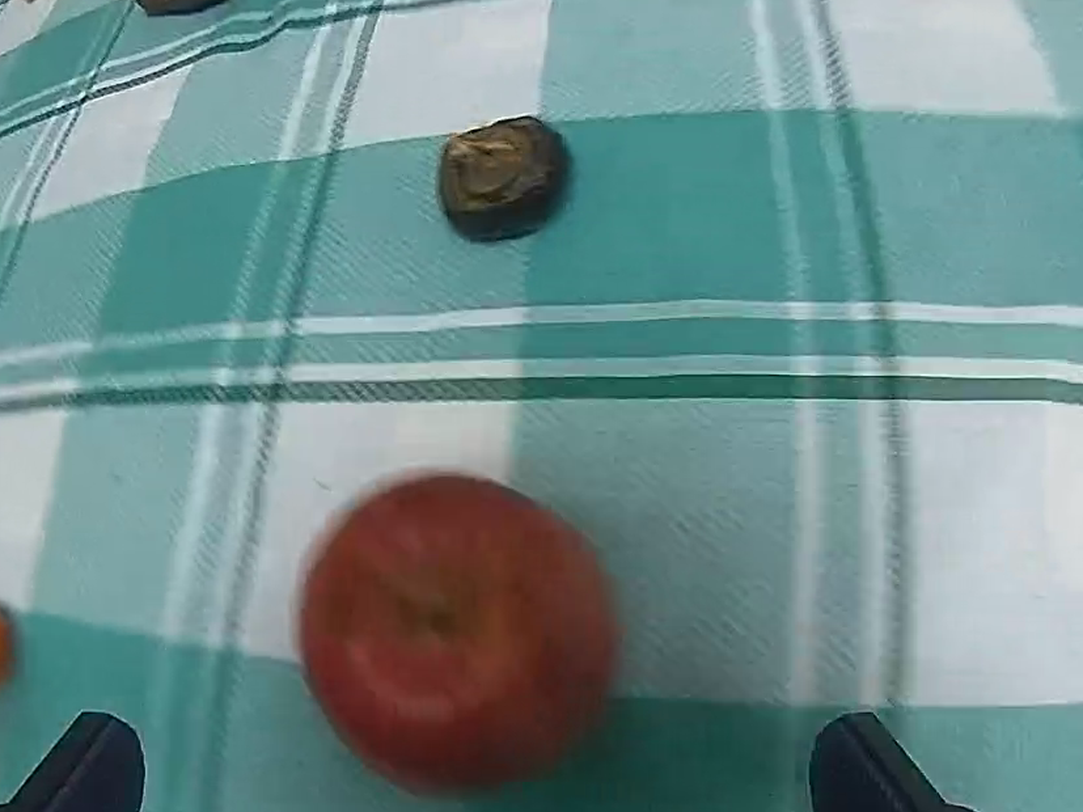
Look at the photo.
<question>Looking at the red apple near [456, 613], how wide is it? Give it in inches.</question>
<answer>2.4 inches</answer>
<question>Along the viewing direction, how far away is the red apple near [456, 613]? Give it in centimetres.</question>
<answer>14.6 centimetres</answer>
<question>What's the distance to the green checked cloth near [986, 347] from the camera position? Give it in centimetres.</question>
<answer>17.8 centimetres</answer>
